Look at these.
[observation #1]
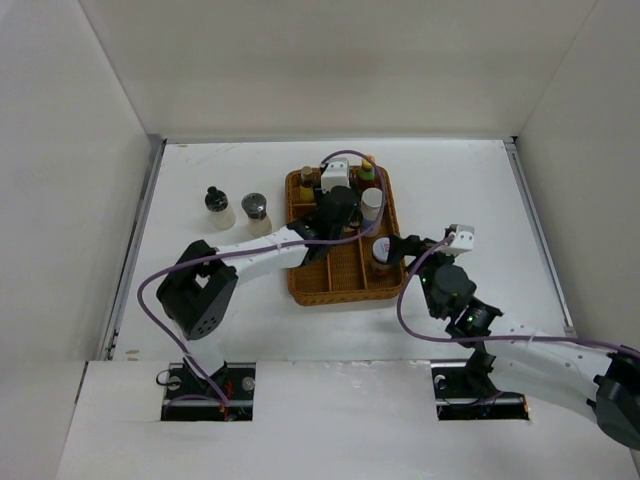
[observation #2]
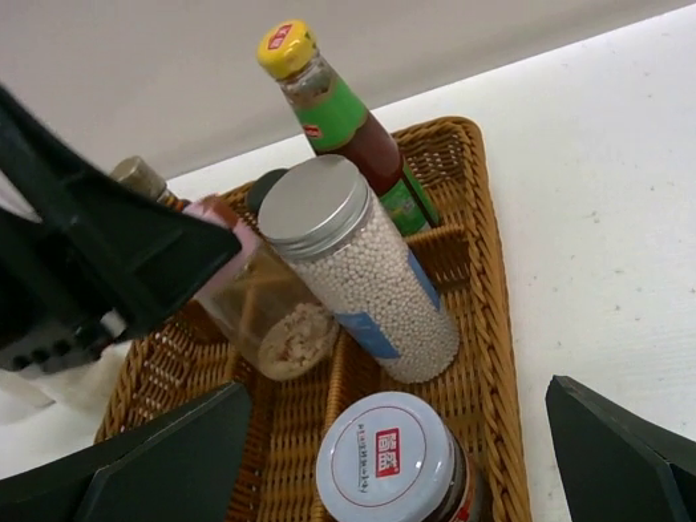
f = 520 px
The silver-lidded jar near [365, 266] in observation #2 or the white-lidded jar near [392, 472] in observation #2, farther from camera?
the silver-lidded jar
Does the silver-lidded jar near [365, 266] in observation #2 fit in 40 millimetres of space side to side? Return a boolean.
false
